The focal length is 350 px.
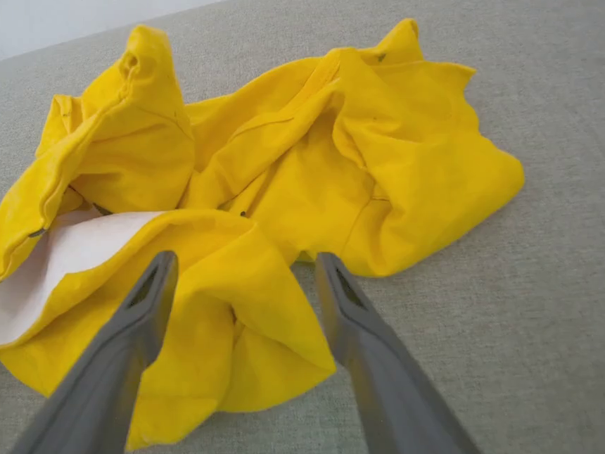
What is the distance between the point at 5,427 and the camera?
0.15 m

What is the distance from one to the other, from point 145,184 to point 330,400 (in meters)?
0.13

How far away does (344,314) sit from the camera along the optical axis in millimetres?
86

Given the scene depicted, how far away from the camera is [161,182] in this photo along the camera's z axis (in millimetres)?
163

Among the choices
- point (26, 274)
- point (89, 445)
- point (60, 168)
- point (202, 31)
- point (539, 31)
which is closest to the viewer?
point (89, 445)

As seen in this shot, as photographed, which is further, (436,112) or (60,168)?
(436,112)

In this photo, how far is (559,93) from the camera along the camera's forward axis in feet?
0.72

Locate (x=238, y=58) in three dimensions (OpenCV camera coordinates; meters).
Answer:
(-0.050, -0.135, 0.268)

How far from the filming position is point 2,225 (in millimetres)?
142

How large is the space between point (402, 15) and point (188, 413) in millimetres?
308

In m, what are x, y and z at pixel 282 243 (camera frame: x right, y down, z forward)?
(-0.010, 0.008, 0.164)

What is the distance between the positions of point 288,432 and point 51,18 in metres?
0.65

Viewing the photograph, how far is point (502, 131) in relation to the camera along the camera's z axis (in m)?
0.21

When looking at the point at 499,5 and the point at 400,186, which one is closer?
the point at 400,186

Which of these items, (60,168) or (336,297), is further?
(60,168)

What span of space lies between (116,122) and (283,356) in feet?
0.37

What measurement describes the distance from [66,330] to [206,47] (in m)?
0.25

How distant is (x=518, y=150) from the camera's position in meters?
0.20

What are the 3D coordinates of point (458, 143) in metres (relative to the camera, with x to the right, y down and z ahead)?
(0.070, -0.038, 0.168)

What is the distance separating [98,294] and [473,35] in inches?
11.53

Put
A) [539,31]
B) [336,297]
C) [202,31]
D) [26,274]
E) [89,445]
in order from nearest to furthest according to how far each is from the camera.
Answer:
[89,445] → [336,297] → [26,274] → [539,31] → [202,31]

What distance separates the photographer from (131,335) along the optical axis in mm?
71

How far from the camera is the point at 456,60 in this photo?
0.24 m
